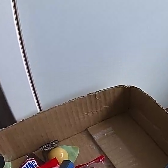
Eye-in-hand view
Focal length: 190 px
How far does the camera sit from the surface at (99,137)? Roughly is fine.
around 273 mm
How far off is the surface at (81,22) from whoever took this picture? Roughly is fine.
around 247 mm
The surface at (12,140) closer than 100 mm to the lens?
no
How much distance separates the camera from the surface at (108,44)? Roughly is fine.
around 290 mm
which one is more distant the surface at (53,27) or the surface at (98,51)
the surface at (98,51)
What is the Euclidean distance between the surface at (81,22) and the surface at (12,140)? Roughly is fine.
around 190 mm
